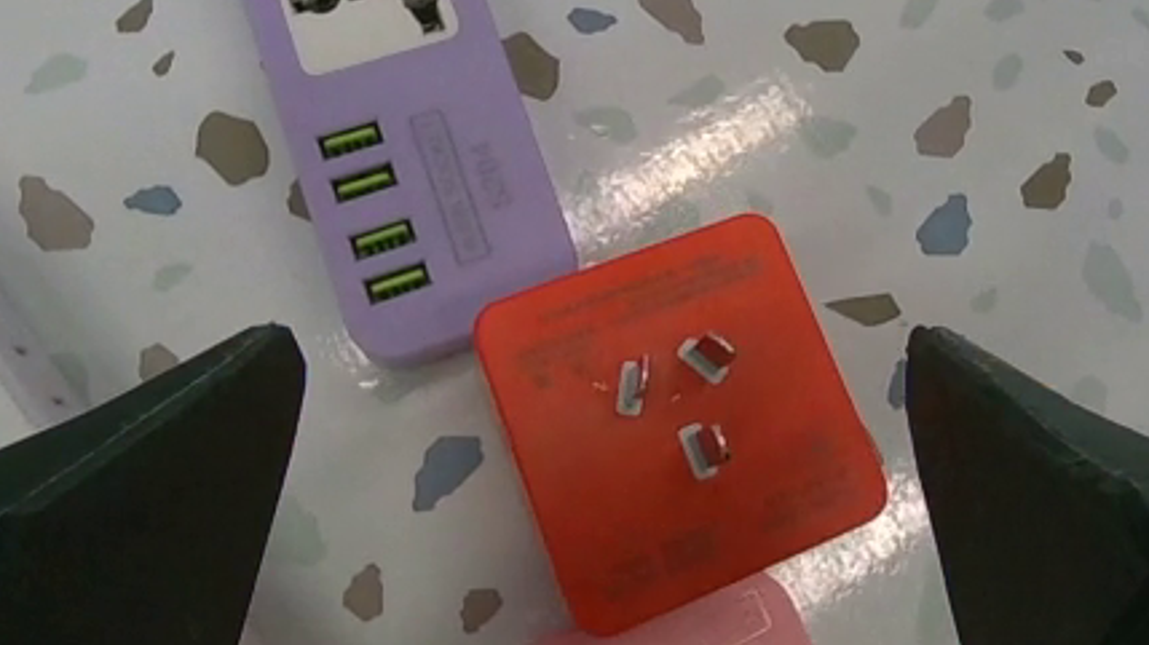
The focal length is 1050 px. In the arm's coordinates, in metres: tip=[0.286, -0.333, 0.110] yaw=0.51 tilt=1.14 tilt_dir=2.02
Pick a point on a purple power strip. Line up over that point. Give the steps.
Purple power strip: pixel (429, 194)
Spot straight below the gripper: (578, 376)
Offset right in the image ≈ -0.030 m
Offset up in the image ≈ 0.039 m
Image right, in the arm's axes = (cos(yaw), sin(yaw)) = (cos(0.51), sin(0.51)) = (0.873, 0.488)
Image up, in the arm's axes = (-sin(yaw), cos(yaw)) = (-0.488, 0.873)
Move = offset right × image right + offset up × image up = -0.030 × (0.873, 0.488) + 0.039 × (-0.488, 0.873) = (-0.045, 0.019) m
Target = tip + move = (0.286, -0.333) + (-0.045, 0.019) = (0.241, -0.314) m
Length of the move = √((-0.045)² + 0.019²) = 0.049 m
Lined up to begin with (within 0.02 m)? 0.049 ≥ 0.02, so no
